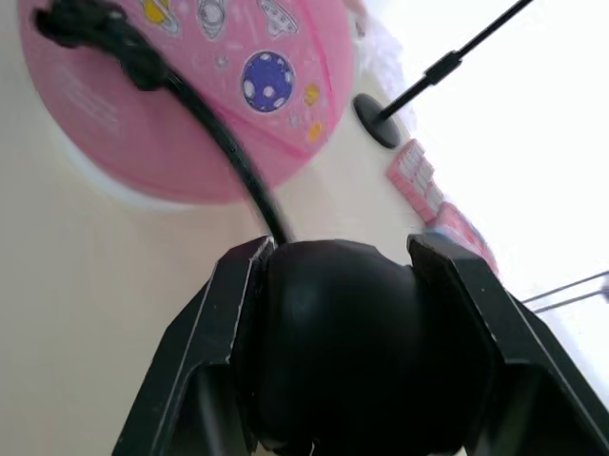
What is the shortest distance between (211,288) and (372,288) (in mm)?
31

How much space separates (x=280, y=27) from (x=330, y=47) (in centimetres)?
3.5

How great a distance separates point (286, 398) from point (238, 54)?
14.9 centimetres

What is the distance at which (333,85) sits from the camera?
0.21 meters

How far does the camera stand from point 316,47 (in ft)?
0.61

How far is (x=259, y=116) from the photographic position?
184mm

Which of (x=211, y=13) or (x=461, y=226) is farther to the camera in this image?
(x=461, y=226)

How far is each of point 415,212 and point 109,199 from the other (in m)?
0.42

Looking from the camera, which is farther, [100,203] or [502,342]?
[100,203]

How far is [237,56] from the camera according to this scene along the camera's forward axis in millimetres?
165

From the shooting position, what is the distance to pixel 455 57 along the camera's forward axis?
0.52m

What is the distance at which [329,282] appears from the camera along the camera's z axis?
72 millimetres

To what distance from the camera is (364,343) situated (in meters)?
0.07

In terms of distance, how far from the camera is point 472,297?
66mm

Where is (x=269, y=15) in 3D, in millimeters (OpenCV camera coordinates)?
(-15, -93, 164)

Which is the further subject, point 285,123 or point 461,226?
point 461,226

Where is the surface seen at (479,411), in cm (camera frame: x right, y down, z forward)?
(3.0, 3.2, 6.2)

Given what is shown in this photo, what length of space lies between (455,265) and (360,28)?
0.62 metres

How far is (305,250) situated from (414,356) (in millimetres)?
31

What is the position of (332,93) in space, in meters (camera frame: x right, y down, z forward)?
(0.016, -0.074, 0.208)

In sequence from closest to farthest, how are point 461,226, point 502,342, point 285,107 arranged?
point 502,342, point 285,107, point 461,226

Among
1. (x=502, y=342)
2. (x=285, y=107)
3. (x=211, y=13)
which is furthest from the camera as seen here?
(x=285, y=107)

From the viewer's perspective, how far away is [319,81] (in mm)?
195
